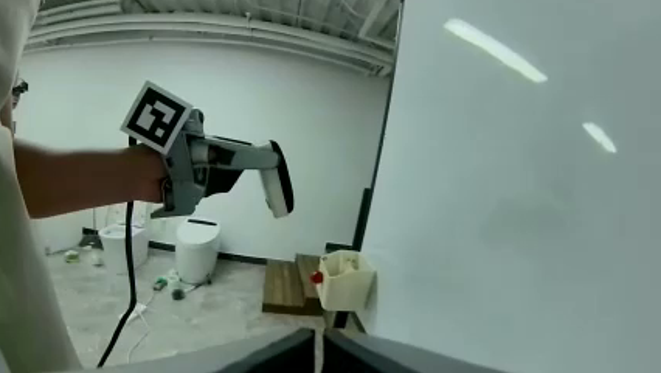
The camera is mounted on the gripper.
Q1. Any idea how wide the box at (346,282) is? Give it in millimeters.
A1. ~106 mm.

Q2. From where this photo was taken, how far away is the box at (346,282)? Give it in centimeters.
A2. ~47.2 cm.

